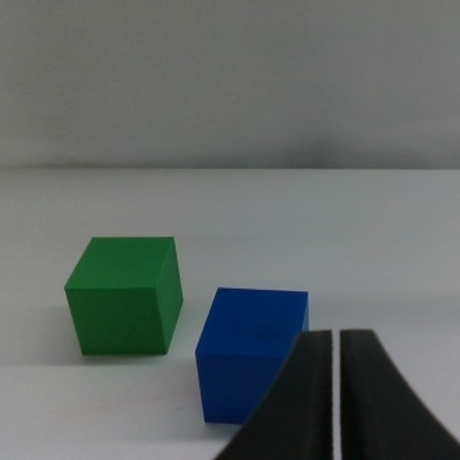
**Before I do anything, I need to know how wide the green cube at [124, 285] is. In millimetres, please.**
Approximately 70 millimetres.

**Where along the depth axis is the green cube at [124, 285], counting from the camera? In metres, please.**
About 0.346 metres.

